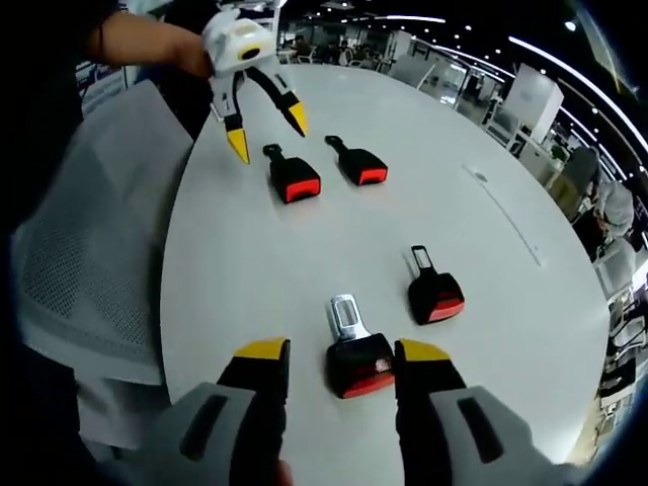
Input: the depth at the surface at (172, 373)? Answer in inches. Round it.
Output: Close to 5 inches.
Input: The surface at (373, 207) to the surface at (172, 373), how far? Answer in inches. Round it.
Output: roughly 12 inches
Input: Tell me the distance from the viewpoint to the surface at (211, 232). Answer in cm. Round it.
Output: Around 22 centimetres.
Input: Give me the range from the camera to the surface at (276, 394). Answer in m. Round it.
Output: About 0.07 metres from the camera.
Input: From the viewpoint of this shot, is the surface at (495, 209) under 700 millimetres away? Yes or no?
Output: yes
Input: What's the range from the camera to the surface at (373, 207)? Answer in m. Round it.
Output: The camera is 0.27 metres from the surface at (373, 207).
